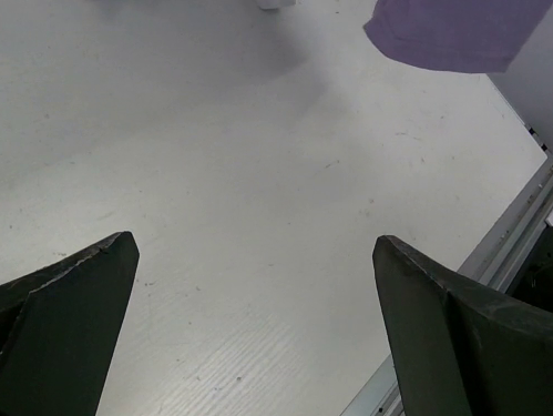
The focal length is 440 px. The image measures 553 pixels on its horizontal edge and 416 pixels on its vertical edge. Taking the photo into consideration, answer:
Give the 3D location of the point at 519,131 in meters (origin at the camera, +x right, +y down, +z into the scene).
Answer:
(0.331, -0.104, 0.592)

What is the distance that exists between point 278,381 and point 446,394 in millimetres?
231

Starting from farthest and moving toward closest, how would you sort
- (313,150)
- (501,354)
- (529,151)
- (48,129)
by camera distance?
(529,151), (313,150), (48,129), (501,354)

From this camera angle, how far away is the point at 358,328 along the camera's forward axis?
0.351m

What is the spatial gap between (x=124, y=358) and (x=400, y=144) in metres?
0.338

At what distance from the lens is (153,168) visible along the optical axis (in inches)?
12.56

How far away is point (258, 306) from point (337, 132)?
19.3 cm

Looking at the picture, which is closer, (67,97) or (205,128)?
(67,97)

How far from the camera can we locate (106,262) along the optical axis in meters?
0.126

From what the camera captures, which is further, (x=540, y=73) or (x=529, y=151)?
(x=540, y=73)

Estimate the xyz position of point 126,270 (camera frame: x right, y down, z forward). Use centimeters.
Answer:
(-5.0, 2.0, 14.4)

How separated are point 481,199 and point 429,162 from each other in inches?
3.10

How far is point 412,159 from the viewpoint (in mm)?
463

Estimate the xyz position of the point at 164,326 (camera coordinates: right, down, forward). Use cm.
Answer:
(-7.2, 7.7, 28.2)

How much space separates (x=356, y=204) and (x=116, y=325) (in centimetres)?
29.5

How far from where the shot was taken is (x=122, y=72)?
1.100 ft

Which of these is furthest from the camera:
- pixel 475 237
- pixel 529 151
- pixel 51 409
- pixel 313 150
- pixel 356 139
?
pixel 529 151

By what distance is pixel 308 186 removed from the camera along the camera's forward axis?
0.382m

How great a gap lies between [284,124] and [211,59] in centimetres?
8.7

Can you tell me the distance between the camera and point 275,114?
1.296 ft

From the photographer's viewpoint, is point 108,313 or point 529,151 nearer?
point 108,313

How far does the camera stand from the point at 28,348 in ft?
0.282

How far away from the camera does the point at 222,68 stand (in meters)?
0.385
